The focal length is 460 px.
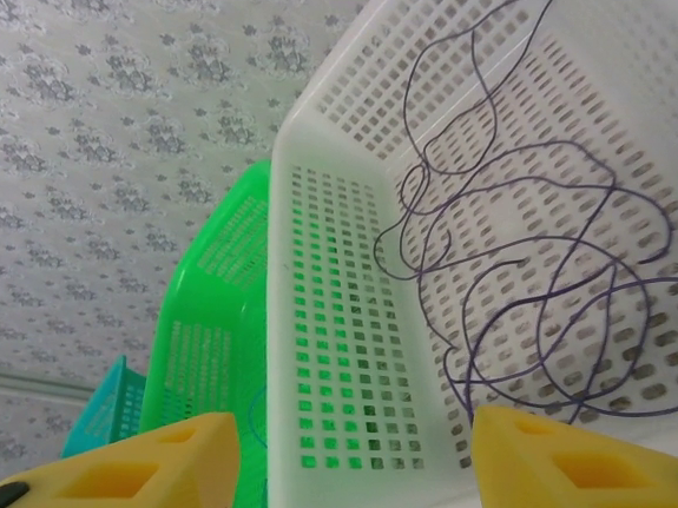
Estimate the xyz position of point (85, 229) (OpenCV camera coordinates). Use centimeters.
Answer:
(-36.4, -3.5, 66.5)

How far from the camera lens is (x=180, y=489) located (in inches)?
2.59

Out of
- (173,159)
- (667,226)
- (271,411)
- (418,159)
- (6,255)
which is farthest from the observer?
(6,255)

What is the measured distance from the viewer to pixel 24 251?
0.682 meters

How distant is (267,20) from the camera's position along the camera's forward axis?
0.483 m

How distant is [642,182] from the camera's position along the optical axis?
0.235m

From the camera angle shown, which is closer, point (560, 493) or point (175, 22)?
point (560, 493)

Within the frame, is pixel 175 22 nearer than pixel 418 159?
No

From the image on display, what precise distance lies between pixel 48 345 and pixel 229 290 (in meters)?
0.508

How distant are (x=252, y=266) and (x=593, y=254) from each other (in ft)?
1.293

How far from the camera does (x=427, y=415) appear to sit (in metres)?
0.293

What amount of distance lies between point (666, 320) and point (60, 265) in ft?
2.516

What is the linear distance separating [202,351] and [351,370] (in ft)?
0.984

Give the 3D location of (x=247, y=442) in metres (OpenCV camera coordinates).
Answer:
(-0.095, 0.195, 0.474)

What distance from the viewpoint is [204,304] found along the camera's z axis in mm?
571

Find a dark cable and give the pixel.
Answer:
(526, 268)

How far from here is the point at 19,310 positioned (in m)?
0.779

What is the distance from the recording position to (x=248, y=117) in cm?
56.2
